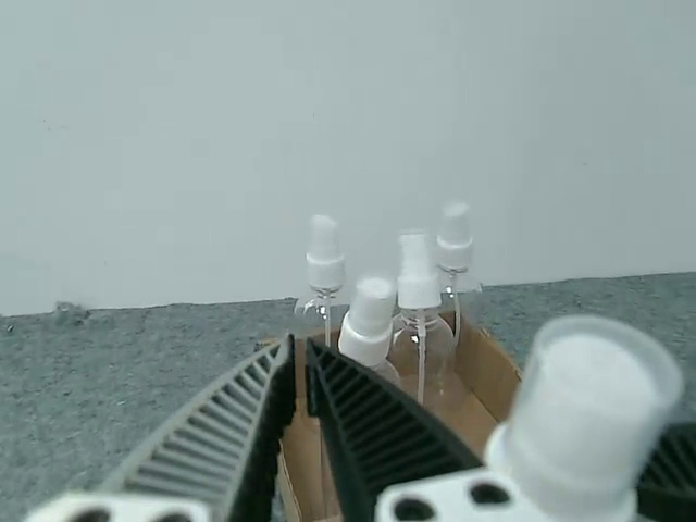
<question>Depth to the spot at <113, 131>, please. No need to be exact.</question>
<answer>48 centimetres</answer>
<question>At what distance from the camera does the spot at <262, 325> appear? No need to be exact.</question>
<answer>53 centimetres</answer>
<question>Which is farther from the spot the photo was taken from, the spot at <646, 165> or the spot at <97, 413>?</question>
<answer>the spot at <646, 165></answer>
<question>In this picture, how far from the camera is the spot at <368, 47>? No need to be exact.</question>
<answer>47 centimetres</answer>
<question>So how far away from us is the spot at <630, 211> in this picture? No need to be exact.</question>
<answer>58 centimetres</answer>
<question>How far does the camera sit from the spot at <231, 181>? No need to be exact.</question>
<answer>52 centimetres</answer>
